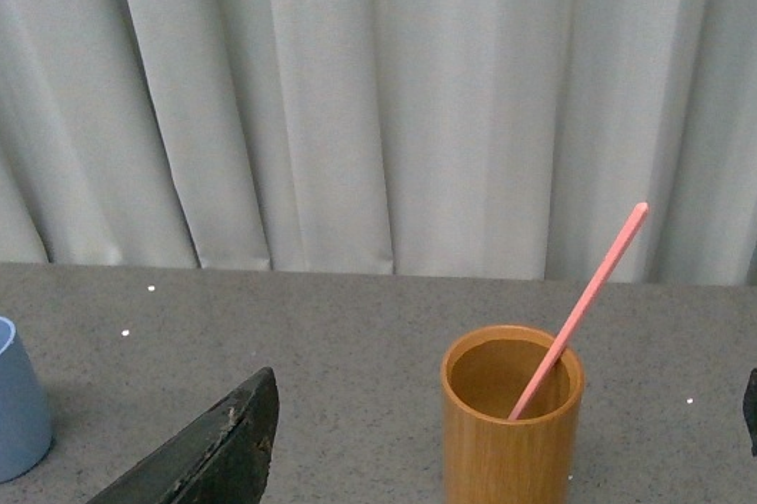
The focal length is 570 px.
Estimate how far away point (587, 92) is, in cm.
56.4
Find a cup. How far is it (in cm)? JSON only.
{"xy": [19, 399], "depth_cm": 39.7}
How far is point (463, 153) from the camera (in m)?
0.568
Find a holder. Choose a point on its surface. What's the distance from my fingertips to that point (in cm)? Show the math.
Where the fingertips would meet: at (497, 382), depth ≈ 10.0 cm
Holder: at (510, 464), depth ≈ 30.6 cm
Forward = object depth - fingertip depth = 30.6 - 10.0 = 20.6 cm
Right of the fingertips ≈ 2.3 cm
Down from the fingertips ≈ 9.1 cm
Straight-line distance = √(forward² + right² + down²) = √(20.6² + 2.3² + 9.1²) = 22.6 cm
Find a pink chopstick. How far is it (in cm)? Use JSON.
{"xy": [590, 299], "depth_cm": 32.3}
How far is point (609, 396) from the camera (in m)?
0.481
